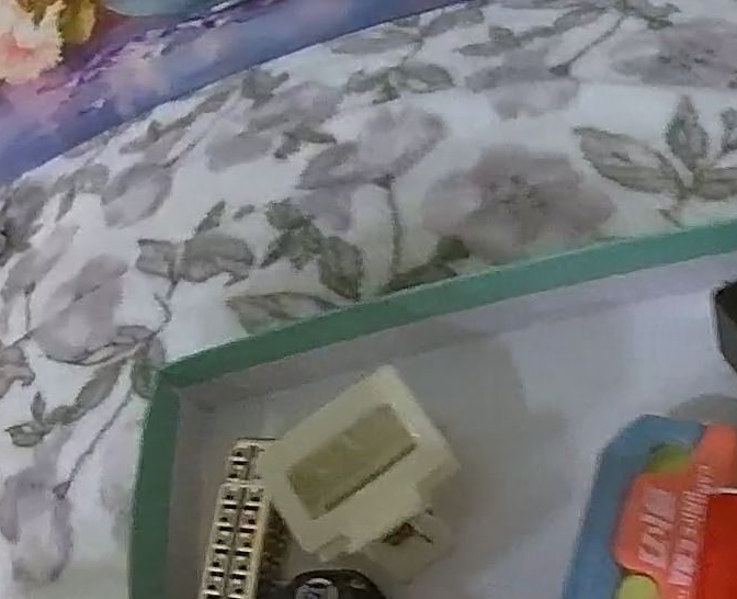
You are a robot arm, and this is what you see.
Would you say the point at (639, 179) lies more than 18 inches from where the camera is?
No.
camera distance: the point at (330, 81) less than the point at (211, 529)?
No.
How far into the scene is the point at (476, 382), counting from the camera?
8.4 inches.
Find the depth of the point at (30, 108).
16.6 inches.
Say the depth of the point at (240, 381).
9.3 inches.
How far is the point at (421, 103) from me, looking through this camera?
12.4 inches.
